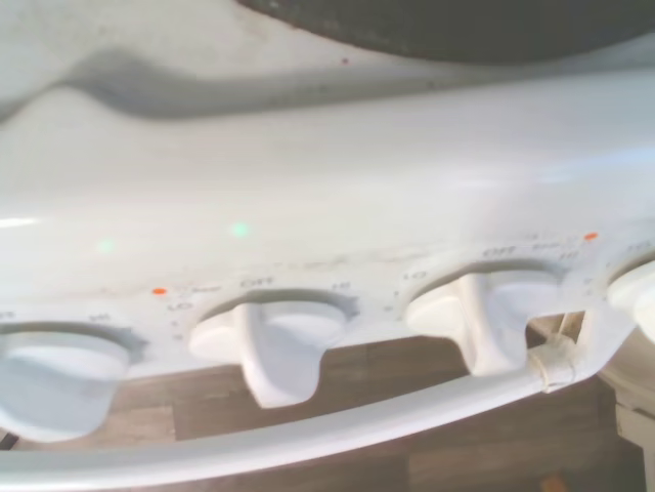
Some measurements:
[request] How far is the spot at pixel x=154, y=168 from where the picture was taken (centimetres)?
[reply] 13.5 cm.
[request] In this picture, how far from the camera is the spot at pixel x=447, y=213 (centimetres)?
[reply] 15.2 cm.
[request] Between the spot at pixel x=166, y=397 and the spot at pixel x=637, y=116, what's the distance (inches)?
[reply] 39.8 in.
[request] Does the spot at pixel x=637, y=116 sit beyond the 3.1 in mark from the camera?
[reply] Yes.
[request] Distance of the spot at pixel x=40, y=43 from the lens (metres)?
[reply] 0.142 m.
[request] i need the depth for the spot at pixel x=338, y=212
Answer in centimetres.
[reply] 14.5 cm.
